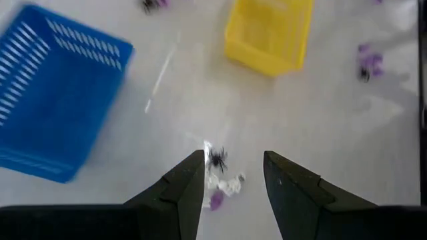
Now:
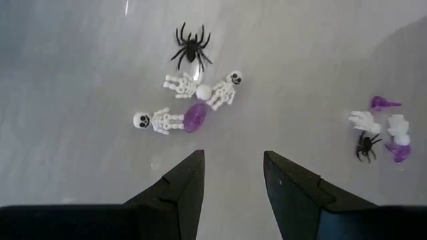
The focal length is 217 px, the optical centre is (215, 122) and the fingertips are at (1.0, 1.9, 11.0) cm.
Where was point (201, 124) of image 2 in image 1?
[221, 205]
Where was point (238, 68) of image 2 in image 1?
[243, 171]
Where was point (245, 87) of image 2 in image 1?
[247, 182]
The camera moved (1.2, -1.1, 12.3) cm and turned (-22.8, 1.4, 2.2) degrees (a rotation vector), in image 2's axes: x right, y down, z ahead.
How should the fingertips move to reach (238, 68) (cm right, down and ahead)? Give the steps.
Same point in image 1: (243, 171)
Lens distortion: small
Without the rotation = (243, 171) rotated by (22.8, -1.4, -2.2) degrees = (238, 82)
Parallax in y = 82 - 68 = 14 px
Pixels from centre = 82 - 122 = -40 px
Depth = (focal length * move down - pixels from centre * move ahead) / parallax = (217 * (-1.1) - (-40) * 12.3) / 14 = (-238.7 - (-492)) / 14 = 253.3 / 14 = 18.1 cm
Right of the camera = (x - centre x) * depth / focal length = (238 - 215) * 18.1 / 217 = 1.9 cm
Down from the camera = (y - centre y) * depth / focal length = (68 - 122) * 18.1 / 217 = -4.5 cm
From the fingertips = (right, down, depth) - fingertips = (1.9, -4.5, 18.1) - (1.0, 1.9, 11.0) = (0.9, -6.4, 7.1) cm
If I closed now, would that point be between the fingertips? no
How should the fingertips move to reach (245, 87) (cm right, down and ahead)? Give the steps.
Same point in image 1: (247, 182)
Lens distortion: small
Without the rotation = (247, 182) rotated by (22.8, -1.4, -2.2) degrees = (241, 93)
Parallax in y = 93 - 87 = 6 px, too small to triangulate
Depth by eye ≈ 17.7 cm
Right of the camera = (x - centre x) * depth / focal length = (245 - 215) * 17.7 / 217 = 2.4 cm
Down from the camera = (y - centre y) * depth / focal length = (87 - 122) * 17.7 / 217 = -2.9 cm
From the fingertips = (right, down, depth) - fingertips = (2.4, -2.9, 17.7) - (1.0, 1.9, 11.0) = (1.4, -4.8, 6.7) cm
If I closed now, would that point be between the fingertips? no
